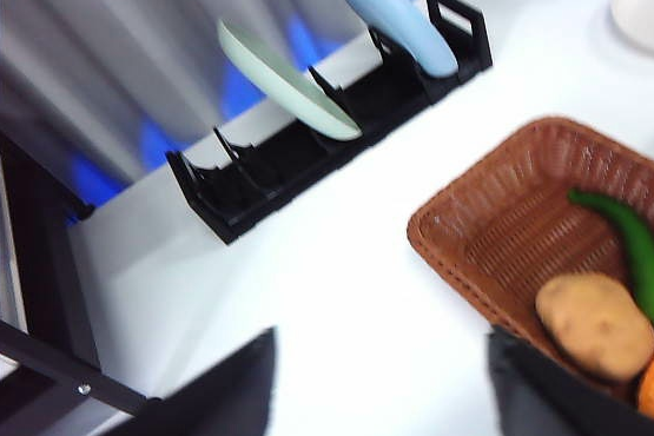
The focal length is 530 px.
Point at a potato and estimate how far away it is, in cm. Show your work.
Position in the image: (596, 325)
Endpoints: (560, 274), (635, 377)
Apparent size = sqrt((635 - 560)**2 + (377 - 274)**2) = 127 px
Real size ~ 9.3 cm
Distance from the camera = focal length * real size / apparent size = 530 * 9.3 / 127 = 38.8 cm
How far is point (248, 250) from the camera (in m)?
0.640
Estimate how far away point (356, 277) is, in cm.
56.7
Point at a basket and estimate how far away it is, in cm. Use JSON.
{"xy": [515, 189], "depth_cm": 54.0}
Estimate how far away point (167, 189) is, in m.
0.760
